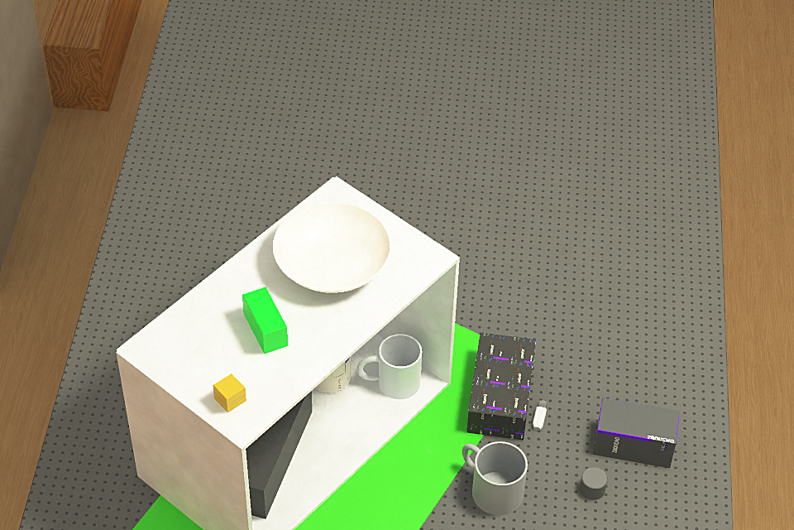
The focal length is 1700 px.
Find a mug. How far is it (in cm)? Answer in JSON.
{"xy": [396, 366], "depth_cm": 278.6}
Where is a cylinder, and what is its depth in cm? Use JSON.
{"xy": [593, 483], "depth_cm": 271.8}
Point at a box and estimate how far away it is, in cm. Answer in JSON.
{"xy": [501, 386], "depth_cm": 280.5}
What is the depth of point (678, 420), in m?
2.758
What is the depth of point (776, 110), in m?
4.589
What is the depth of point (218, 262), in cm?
305.3
